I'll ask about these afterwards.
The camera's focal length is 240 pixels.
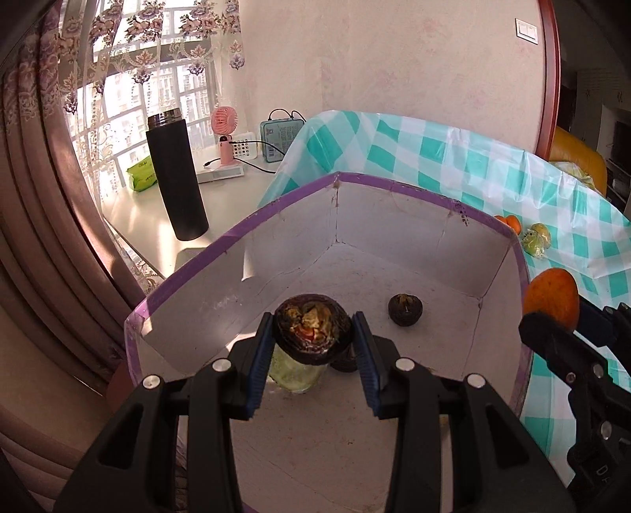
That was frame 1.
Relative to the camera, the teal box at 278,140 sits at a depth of 64.0 cm.
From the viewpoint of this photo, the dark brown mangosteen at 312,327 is 10.6 cm away.
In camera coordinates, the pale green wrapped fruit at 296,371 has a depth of 17.4 cm.
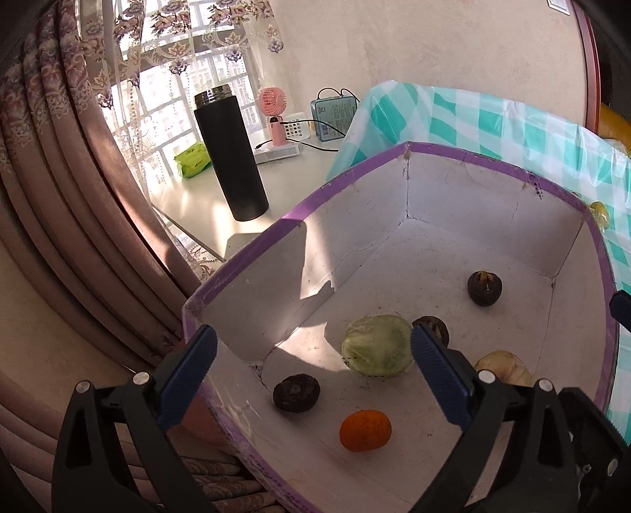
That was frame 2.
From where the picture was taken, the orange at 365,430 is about 13.5 cm away.
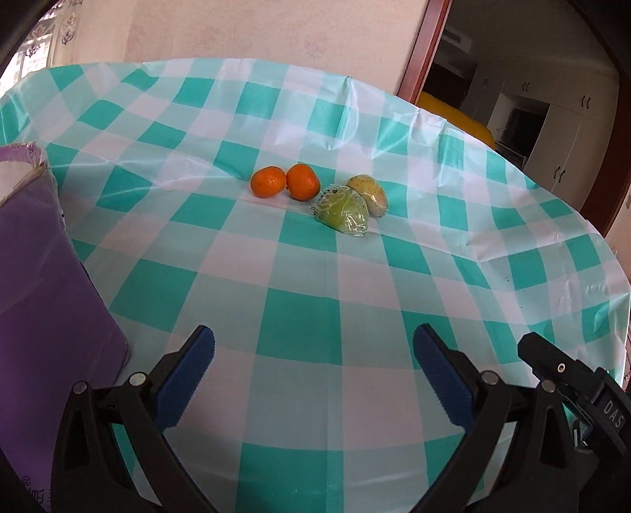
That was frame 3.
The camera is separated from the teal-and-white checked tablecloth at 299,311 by 17.5 cm.
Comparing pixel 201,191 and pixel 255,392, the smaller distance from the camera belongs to pixel 255,392.
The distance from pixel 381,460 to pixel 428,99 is 150.7 cm.
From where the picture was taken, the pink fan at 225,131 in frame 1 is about 59.4 cm away.
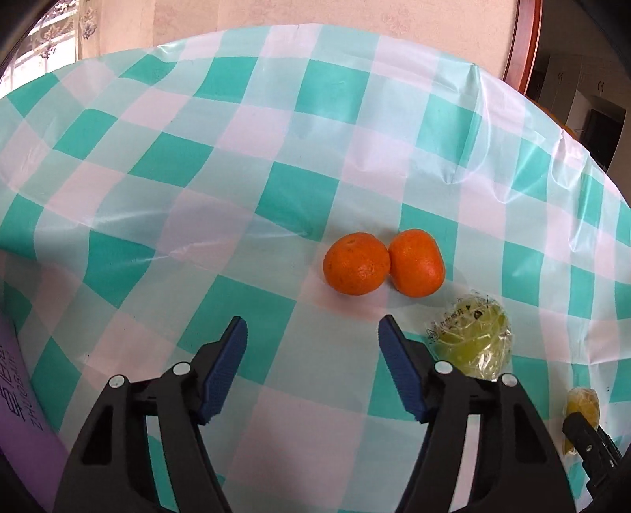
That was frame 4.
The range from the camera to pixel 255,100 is 19.0 cm.
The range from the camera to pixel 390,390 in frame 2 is 18.2 cm.
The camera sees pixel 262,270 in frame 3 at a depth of 19.6 cm.
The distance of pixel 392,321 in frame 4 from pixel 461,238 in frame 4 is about 13.7 cm.
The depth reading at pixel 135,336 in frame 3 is 12.2 cm.
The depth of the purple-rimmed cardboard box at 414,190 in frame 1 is 27.4 cm.
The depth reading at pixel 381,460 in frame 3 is 10.4 cm.
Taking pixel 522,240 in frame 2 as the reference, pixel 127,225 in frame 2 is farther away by 20.9 cm.
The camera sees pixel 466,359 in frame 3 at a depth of 7.5 cm.
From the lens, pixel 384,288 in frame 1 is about 30.7 cm away.
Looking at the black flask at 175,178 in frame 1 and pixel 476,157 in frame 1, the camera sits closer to the black flask at 175,178 in frame 1.
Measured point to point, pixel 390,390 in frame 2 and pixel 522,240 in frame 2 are 23.9 cm apart.
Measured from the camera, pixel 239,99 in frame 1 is 84.4 cm away.
